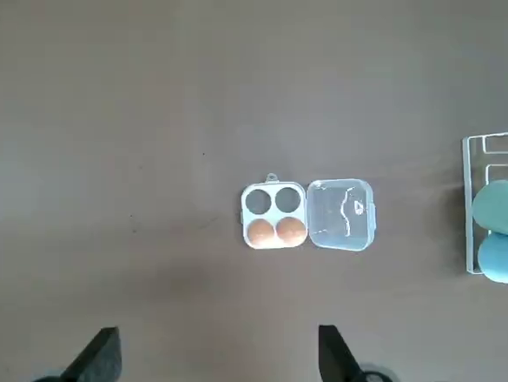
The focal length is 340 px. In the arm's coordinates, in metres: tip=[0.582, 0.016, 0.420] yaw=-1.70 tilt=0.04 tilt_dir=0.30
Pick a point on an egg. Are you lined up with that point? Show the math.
Egg: at (290, 228)
Spot straight below the gripper: (240, 223)
Error right in the image ≈ 0.078 m
Error up in the image ≈ -0.003 m
Image right, in the arm's axes = (cos(yaw), sin(yaw)) = (cos(-1.70), sin(-1.70)) = (-0.129, -0.992)
Image up, in the arm's axes = (-sin(yaw), cos(yaw)) = (0.992, -0.129)
Move = error right × image right + error up × image up = 0.078 × (-0.129, -0.992) + (-0.003) × (0.992, -0.129) = (-0.013, -0.077) m
New position = tip + move = (0.582, 0.016) + (-0.013, -0.077) = (0.569, -0.061) m
Length of the move = √((-0.013)² + (-0.077)²) = 0.078 m
Lined up (within 0.02 m)? 0.078 ≥ 0.02, so no
